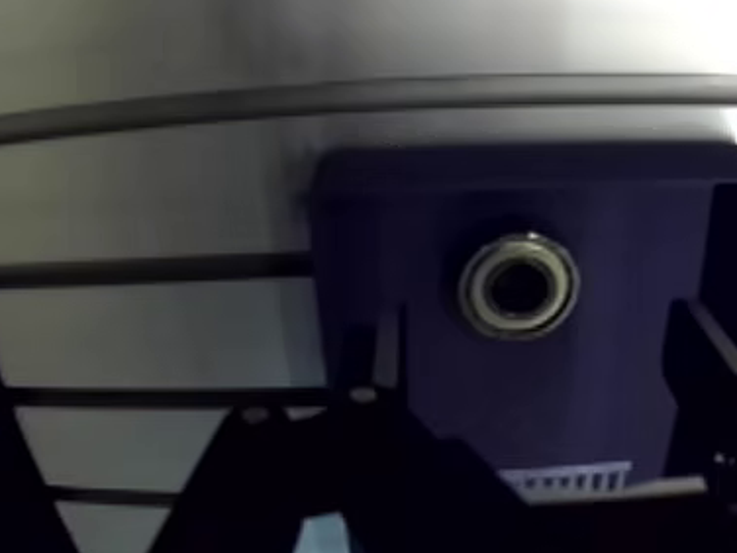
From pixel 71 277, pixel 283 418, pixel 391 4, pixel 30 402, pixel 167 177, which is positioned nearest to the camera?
pixel 283 418

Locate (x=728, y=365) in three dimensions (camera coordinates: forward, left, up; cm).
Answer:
(13.6, -7.1, -1.8)

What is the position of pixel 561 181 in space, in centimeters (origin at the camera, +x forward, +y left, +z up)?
(18.1, -4.7, 2.3)

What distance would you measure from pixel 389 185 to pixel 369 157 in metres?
0.02

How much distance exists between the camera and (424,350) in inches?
9.04

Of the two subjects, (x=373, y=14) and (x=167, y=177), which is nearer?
(x=373, y=14)

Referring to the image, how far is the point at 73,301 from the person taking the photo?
23.4 cm

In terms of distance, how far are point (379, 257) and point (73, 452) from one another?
0.15 meters

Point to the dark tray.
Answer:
[406,197]

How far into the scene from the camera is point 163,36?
19.2cm

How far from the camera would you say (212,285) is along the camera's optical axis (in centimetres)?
23.0

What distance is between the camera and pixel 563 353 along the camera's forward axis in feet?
0.75

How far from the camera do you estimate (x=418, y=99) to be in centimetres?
20.4

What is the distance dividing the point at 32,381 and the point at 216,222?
0.10 m

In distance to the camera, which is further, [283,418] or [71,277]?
[71,277]

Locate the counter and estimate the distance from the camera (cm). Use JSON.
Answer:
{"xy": [367, 14], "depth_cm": 18.8}

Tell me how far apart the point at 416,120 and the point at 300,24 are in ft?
0.13

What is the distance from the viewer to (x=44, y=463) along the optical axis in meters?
0.27

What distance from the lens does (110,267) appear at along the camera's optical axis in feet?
0.77

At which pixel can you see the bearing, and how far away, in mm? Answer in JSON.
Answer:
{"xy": [520, 283], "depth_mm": 212}
